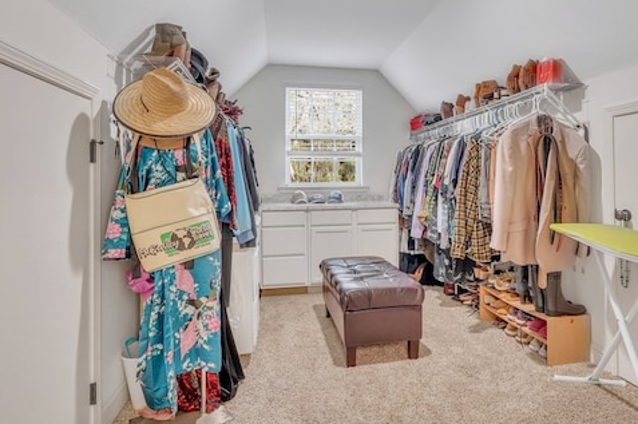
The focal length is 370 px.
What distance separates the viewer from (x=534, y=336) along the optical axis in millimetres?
2383

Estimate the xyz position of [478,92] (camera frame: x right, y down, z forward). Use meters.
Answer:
(1.37, -1.02, 3.01)

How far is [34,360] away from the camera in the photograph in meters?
1.44

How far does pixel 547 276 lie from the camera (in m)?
2.26

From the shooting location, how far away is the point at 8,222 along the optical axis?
1299 millimetres

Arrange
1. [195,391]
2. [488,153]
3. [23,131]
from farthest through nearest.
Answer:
[488,153], [195,391], [23,131]

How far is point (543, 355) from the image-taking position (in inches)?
91.5

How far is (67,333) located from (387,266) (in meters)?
2.02

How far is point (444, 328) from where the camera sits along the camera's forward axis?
9.51ft

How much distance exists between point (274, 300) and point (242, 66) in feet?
7.73

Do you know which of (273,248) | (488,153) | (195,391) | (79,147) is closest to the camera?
(79,147)

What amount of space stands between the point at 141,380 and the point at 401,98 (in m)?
4.01

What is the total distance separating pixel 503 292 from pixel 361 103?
2.84 m

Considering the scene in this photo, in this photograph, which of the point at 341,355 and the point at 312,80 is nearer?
the point at 341,355

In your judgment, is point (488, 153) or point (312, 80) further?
point (312, 80)

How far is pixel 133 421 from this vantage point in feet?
6.47

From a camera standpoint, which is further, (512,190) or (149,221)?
(512,190)

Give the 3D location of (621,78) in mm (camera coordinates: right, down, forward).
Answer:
(1735, -765, 1923)

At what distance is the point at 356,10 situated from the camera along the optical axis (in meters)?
2.91

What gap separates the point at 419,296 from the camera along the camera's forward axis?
7.86 feet

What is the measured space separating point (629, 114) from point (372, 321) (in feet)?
6.31

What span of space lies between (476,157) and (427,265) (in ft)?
5.85

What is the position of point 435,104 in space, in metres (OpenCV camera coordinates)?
(1.37, -1.25, 4.15)
